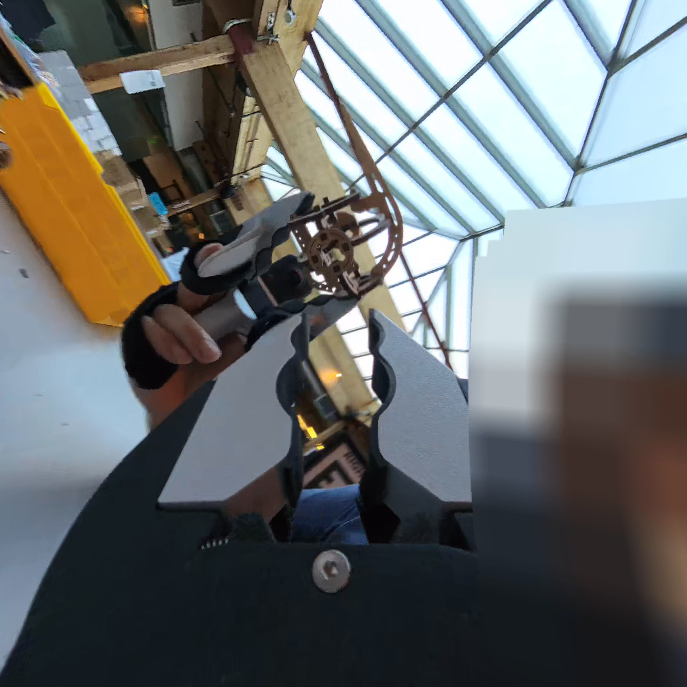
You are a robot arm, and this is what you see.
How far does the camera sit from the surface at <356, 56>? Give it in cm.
Its depth is about 473.8 centimetres.
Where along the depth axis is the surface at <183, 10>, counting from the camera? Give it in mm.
4788 millimetres from the camera.
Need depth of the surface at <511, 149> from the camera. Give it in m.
The camera is 4.749 metres from the surface at <511, 149>.
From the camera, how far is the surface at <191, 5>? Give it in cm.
The surface at <191, 5> sits about 478.8 centimetres away.
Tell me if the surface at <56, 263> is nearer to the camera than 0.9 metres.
Yes
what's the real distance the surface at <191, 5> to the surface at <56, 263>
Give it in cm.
They're about 682.4 centimetres apart.
